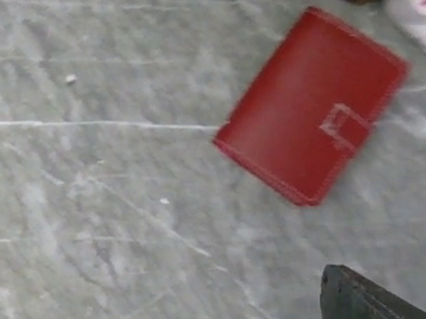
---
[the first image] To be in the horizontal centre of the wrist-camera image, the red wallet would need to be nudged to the left.
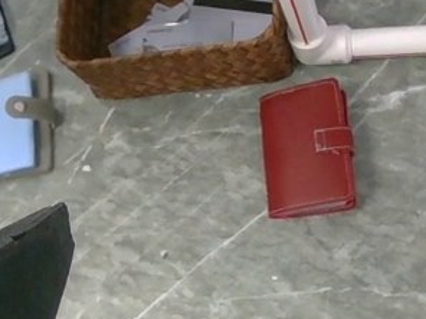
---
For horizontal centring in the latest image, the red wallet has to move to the left.
